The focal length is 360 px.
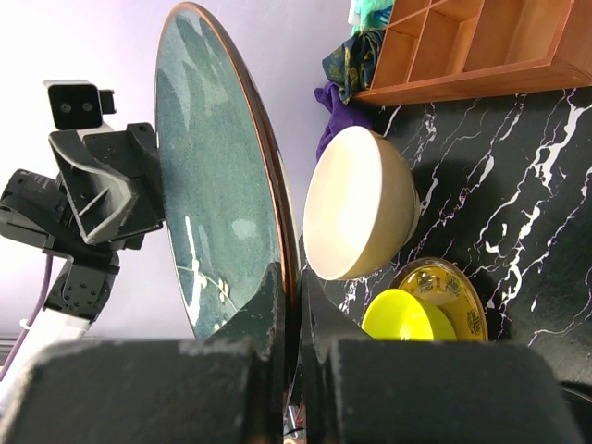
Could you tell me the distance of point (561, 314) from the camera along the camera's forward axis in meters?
0.261

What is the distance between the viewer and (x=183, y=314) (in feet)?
2.732

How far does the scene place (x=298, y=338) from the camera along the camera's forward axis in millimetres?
98

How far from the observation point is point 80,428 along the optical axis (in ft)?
0.094

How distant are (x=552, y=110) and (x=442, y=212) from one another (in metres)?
0.136

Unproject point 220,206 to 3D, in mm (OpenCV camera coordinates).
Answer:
(-47, -11, 214)

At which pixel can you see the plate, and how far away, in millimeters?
(208,185), 222 millimeters

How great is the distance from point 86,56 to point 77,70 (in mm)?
27

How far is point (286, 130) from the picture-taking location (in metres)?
0.694

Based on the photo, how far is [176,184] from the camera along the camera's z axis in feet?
0.868

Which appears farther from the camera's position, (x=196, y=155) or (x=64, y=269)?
(x=64, y=269)

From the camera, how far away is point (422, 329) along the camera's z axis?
36.8 centimetres

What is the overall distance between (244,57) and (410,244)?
0.421 m

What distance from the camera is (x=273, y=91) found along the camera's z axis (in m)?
0.651

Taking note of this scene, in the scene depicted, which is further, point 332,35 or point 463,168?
point 332,35

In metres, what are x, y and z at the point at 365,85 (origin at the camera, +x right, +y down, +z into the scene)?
(0.090, -0.192, 0.492)

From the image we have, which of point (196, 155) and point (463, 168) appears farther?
point (463, 168)

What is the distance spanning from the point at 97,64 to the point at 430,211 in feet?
1.799
